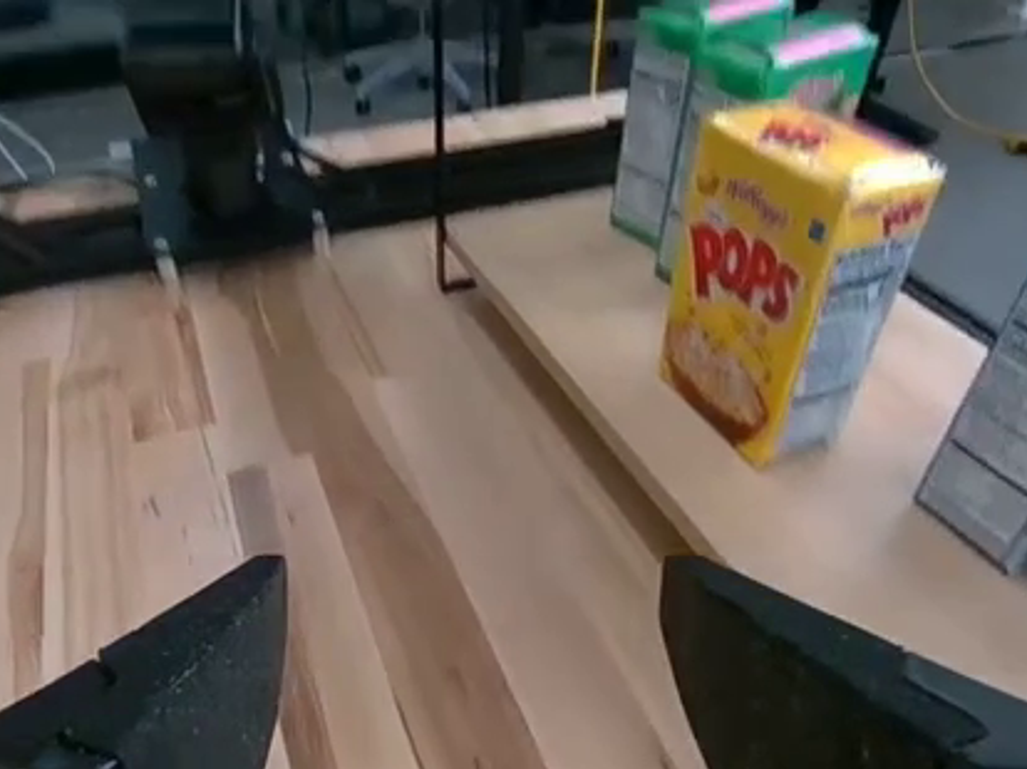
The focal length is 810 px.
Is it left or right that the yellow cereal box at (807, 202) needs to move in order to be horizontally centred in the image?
Left.
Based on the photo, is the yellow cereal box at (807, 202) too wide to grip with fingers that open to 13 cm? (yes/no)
No.
